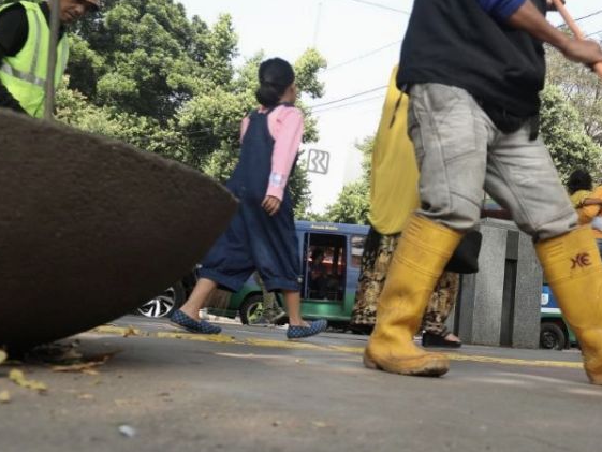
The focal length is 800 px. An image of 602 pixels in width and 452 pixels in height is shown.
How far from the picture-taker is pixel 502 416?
76.4 inches

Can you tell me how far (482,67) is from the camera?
2.74m

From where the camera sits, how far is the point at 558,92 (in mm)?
23463

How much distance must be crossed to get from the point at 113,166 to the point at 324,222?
42.2ft

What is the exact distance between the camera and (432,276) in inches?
109

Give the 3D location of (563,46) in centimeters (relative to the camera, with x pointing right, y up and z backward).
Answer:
(92, 63, -270)

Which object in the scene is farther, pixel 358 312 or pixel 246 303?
pixel 246 303

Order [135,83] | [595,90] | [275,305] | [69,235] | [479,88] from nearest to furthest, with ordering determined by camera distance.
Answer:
[69,235], [479,88], [275,305], [135,83], [595,90]

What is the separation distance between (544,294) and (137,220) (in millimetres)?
12551

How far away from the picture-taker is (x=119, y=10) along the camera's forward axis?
73.9 feet

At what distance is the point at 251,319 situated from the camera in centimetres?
1376

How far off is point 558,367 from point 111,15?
20.7m

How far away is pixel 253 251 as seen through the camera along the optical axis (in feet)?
15.7

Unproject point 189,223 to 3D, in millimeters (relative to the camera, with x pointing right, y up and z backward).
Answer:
(-300, 7, -2267)

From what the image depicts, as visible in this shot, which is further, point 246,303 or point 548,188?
point 246,303

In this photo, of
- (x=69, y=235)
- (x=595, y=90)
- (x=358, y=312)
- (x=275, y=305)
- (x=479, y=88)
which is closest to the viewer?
(x=69, y=235)

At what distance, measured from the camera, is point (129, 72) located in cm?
2175

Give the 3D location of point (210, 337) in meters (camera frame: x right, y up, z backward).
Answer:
(-0.47, -0.60, -4.46)

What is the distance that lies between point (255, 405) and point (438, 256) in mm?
1112

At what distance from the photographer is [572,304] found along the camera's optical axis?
2848 mm

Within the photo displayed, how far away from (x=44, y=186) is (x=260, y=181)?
2.96 metres

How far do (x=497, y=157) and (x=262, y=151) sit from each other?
6.94 feet

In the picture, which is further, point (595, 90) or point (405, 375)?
point (595, 90)
